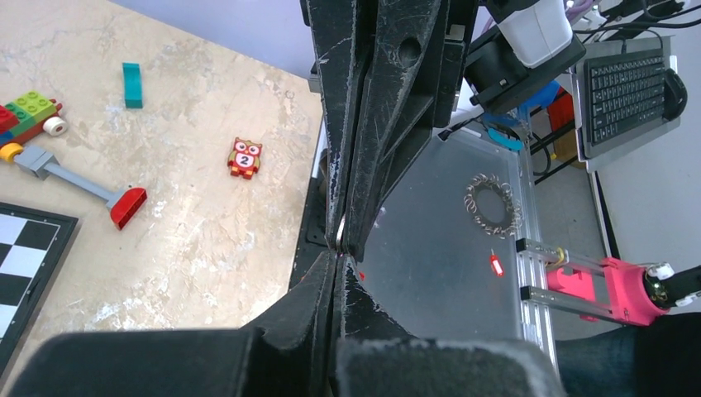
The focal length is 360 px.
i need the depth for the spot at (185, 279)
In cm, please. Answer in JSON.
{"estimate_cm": 53.2}
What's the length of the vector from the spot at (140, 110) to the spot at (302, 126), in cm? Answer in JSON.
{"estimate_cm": 28.9}
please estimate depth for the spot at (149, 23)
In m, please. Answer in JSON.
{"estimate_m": 0.677}
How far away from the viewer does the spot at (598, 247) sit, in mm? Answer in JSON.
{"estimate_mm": 2395}
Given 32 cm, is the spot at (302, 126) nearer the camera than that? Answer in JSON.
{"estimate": false}
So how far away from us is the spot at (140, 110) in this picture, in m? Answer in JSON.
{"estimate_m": 0.603}
